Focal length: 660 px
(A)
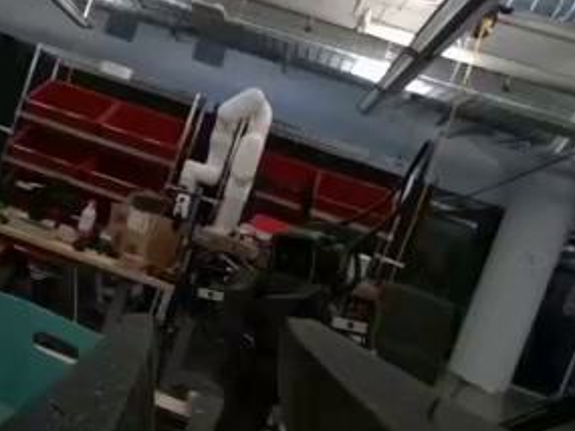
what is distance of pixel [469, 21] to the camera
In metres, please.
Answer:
3.47 m
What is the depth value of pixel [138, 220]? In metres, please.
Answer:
3.12 m
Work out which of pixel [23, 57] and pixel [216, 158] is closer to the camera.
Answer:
pixel [216, 158]
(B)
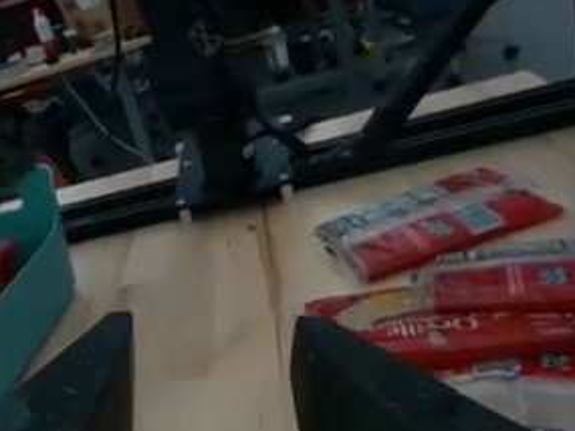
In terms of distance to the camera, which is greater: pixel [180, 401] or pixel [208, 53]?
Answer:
pixel [208, 53]
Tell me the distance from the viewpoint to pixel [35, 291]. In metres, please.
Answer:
0.50 m
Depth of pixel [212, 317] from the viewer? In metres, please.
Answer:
0.52 m
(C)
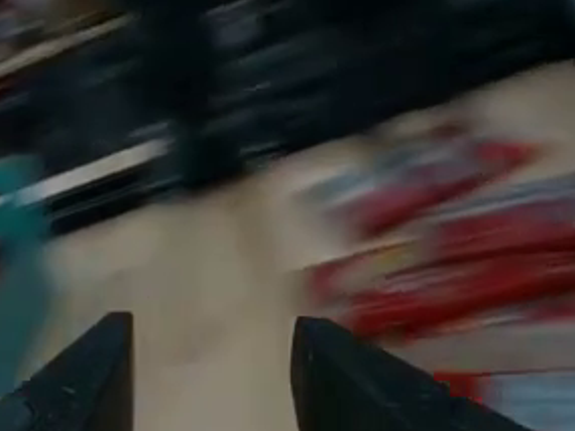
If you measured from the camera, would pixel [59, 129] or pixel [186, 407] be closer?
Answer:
pixel [186, 407]
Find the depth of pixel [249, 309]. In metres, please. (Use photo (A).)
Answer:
0.61 m
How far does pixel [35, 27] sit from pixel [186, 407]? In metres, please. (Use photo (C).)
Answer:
2.87 m
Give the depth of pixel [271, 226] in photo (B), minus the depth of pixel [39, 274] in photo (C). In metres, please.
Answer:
0.11 m
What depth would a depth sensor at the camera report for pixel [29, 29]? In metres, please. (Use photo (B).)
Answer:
3.09 m
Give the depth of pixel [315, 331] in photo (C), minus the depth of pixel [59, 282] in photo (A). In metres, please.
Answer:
-3.01 m
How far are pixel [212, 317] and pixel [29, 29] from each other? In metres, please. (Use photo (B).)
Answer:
3.03 m
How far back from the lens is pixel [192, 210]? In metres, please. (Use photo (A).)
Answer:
2.91 m
